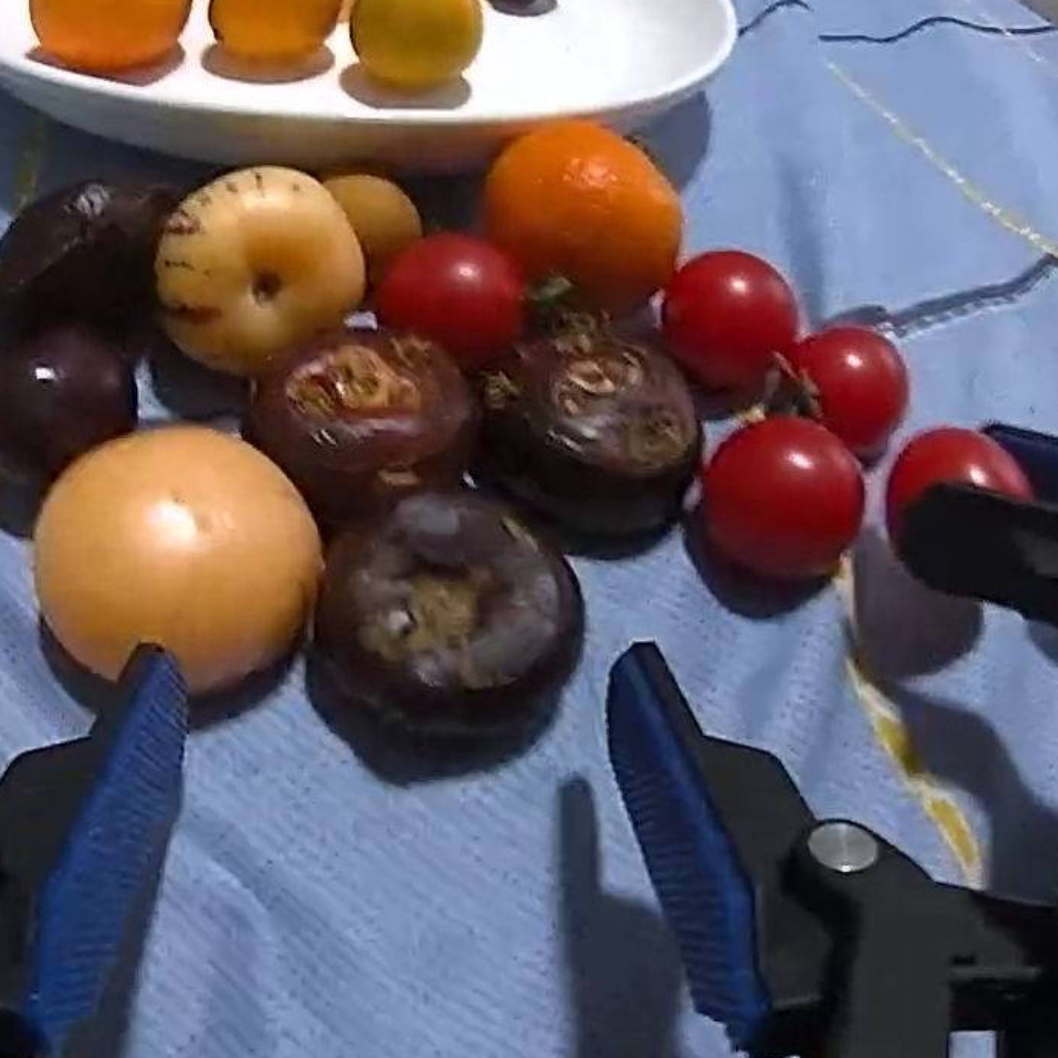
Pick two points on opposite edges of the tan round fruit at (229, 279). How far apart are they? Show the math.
Actual size ~ 3.9 cm
Edges: (162, 318), (345, 212)
Size in the image = sqrt((345 - 162)**2 + (318 - 212)**2) = 211 px
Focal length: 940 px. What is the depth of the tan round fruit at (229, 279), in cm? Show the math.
Depth = focal length * actual size / size in the image = 940 * 3.9 / 211 = 17.4 cm
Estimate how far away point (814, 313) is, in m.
0.21
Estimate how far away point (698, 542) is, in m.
0.17
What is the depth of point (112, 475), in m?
0.13
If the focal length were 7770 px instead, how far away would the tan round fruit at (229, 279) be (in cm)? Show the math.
Depth = focal length * actual size / size in the image = 7770 * 3.9 / 211 = 143.6 cm
